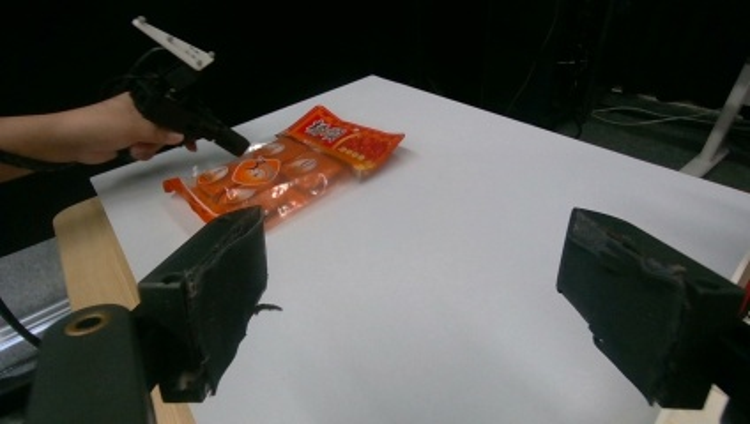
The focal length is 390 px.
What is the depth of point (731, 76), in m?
1.669
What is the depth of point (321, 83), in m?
1.447
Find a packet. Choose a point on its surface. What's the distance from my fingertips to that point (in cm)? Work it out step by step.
Where the fingertips would meet: at (404, 233), depth ~ 11.2 cm
Packet: at (329, 151), depth ~ 49.3 cm
Forward = object depth - fingertip depth = 49.3 - 11.2 = 38.1 cm
Right of the fingertips ~ -6.5 cm
Down from the fingertips ~ -8.4 cm
Straight-line distance = sqrt(forward**2 + right**2 + down**2) = sqrt(38.1**2 + (-6.5)**2 + (-8.4)**2) = 39.6 cm
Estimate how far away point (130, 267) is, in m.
0.399
